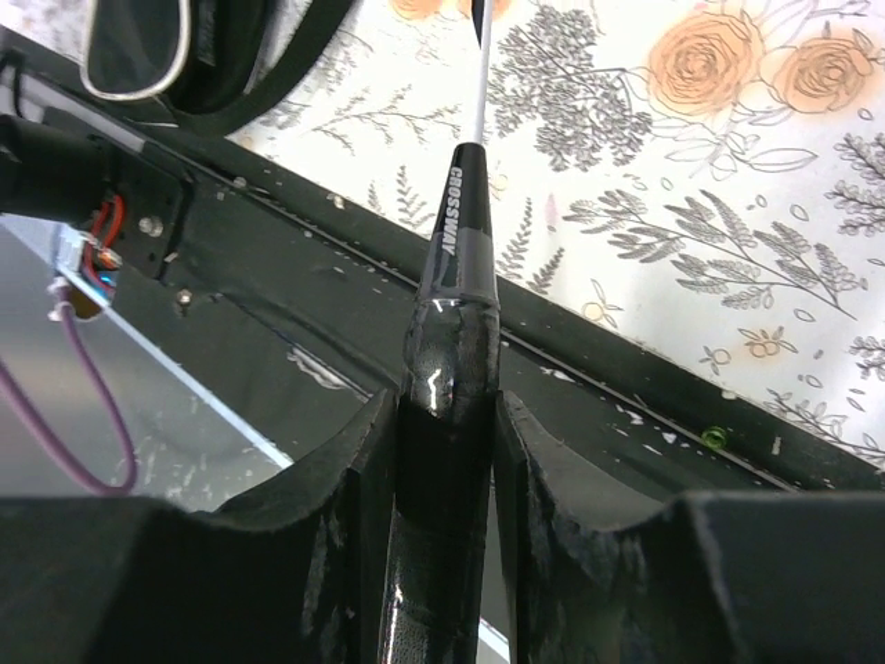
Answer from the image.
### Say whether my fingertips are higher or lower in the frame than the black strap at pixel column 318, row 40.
lower

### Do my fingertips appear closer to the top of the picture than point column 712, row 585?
yes

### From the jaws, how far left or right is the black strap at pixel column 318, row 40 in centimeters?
6.9 to the left

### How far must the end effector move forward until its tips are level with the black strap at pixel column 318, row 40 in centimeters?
23.9

